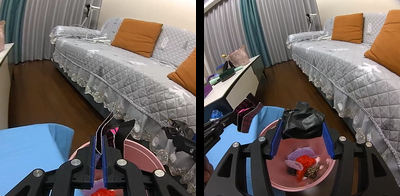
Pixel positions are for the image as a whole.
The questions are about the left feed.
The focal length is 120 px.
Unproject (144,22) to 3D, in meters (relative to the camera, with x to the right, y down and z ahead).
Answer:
(0.467, -0.792, 1.014)

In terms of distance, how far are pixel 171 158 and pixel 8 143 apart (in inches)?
20.77

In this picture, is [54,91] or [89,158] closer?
[89,158]

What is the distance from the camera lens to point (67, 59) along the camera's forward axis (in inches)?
41.98

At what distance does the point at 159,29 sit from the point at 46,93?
1.201 meters

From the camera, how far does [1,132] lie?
210 millimetres

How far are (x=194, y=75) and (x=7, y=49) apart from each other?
1.021 meters

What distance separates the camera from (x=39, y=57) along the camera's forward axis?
5.968 ft

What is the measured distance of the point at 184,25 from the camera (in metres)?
0.800

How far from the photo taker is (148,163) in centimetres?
28.5

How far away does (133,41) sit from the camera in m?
1.082

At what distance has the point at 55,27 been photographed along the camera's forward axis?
53.29 inches

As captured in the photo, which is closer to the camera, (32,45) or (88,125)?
(88,125)

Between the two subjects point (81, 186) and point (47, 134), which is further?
point (47, 134)

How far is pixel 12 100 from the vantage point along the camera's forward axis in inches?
31.65

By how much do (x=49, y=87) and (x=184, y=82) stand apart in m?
1.054

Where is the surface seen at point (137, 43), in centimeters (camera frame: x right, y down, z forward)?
(37.5, -53.5, 105.4)
